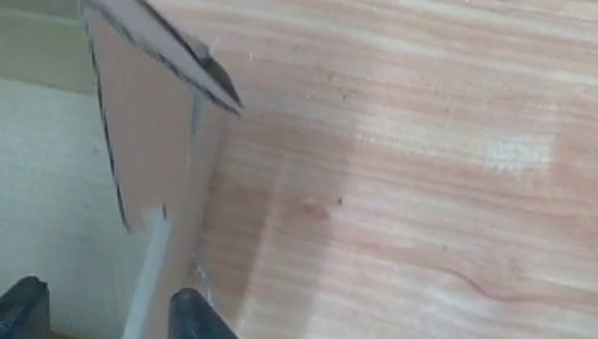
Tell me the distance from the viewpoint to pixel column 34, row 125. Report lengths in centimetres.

~25.5 cm

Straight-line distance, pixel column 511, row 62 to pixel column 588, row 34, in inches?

~1.0 in

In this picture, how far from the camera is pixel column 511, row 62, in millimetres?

~258 mm

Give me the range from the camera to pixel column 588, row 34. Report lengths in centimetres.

~26.0 cm

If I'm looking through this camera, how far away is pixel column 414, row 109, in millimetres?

~255 mm

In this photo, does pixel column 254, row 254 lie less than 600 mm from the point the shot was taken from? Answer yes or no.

Yes

